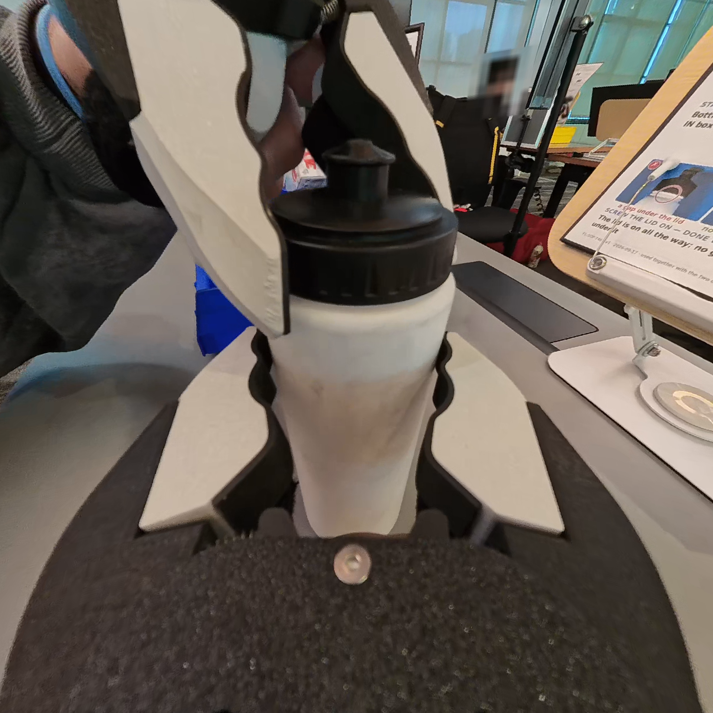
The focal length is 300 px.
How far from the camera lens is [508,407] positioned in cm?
8.6

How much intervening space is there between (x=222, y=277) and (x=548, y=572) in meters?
0.09

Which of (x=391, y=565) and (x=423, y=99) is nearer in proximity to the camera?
(x=391, y=565)

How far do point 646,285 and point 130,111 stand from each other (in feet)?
1.00

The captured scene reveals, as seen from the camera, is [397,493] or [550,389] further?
[550,389]

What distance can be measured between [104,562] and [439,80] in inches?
248.48

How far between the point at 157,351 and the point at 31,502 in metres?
0.18

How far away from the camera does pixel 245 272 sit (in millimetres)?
75

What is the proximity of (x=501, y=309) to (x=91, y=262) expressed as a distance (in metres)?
0.47

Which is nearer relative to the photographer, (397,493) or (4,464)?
(397,493)

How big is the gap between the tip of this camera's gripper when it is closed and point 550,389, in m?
0.28

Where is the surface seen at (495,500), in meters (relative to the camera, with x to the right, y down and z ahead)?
(0.029, 0.030, 0.063)

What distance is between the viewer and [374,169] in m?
0.08

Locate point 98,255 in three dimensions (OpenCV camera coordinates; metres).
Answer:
(-0.180, -0.071, 0.209)

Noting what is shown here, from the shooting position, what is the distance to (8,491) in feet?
0.74

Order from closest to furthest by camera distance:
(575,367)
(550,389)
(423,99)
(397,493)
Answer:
1. (423,99)
2. (397,493)
3. (550,389)
4. (575,367)

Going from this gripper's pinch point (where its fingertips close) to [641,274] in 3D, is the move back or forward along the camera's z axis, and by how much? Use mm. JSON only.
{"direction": "forward", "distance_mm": 82}

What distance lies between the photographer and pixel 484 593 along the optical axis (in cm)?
4.6

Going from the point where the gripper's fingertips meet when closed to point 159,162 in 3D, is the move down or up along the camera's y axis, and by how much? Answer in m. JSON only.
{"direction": "up", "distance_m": 0.033}

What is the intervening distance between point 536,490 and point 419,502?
6.92 inches

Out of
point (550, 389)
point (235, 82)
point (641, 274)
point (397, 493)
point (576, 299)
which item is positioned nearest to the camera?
point (235, 82)

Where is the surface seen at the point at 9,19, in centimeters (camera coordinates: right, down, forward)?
(-15.6, -15.2, 13.5)

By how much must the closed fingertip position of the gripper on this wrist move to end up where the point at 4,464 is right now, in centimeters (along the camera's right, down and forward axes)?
(-28.6, 9.8, 10.0)

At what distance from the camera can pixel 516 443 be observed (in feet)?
0.25

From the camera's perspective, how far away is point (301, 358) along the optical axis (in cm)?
9.5

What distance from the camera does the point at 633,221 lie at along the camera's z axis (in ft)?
0.82

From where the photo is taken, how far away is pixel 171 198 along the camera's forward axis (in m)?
0.07
